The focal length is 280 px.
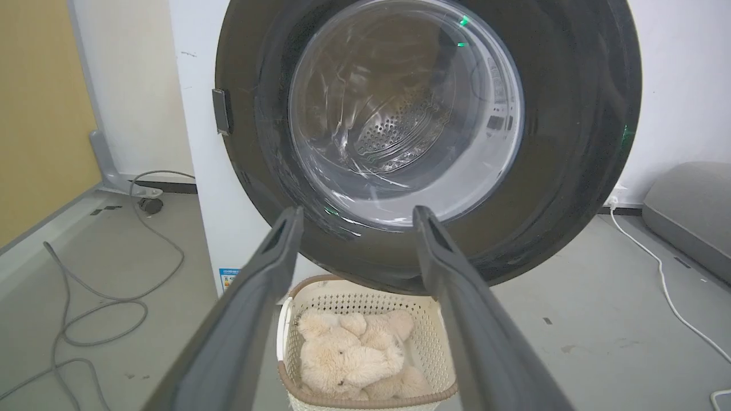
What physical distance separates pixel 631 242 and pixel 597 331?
64.0 cm

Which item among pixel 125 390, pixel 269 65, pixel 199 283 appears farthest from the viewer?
pixel 199 283

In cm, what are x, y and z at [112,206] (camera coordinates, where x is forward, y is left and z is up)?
(93.1, 87.4, -2.1)

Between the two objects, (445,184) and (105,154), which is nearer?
(445,184)

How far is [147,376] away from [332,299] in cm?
37.1

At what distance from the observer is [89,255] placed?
73.1 centimetres

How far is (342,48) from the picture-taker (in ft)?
1.337

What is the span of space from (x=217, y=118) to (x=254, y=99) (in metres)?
0.057

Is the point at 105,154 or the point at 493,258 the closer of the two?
the point at 493,258

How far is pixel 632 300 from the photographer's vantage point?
0.821m

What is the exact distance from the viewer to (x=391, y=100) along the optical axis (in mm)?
468

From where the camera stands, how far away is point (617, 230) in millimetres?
1176

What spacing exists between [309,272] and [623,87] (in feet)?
1.817

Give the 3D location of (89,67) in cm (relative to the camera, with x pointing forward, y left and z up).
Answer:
(79.5, 83.8, 40.5)

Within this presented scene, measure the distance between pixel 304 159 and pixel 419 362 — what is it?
1.491ft

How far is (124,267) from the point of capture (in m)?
0.713

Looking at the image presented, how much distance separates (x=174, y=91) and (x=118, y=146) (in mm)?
306

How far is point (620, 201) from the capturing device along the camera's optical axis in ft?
4.013

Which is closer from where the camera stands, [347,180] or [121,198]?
[347,180]

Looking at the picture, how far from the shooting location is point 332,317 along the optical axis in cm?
52.1

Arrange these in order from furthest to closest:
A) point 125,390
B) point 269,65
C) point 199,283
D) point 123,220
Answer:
point 123,220, point 199,283, point 125,390, point 269,65

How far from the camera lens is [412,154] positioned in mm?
516

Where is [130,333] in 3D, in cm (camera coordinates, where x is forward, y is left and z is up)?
(56.5, 49.4, -28.1)
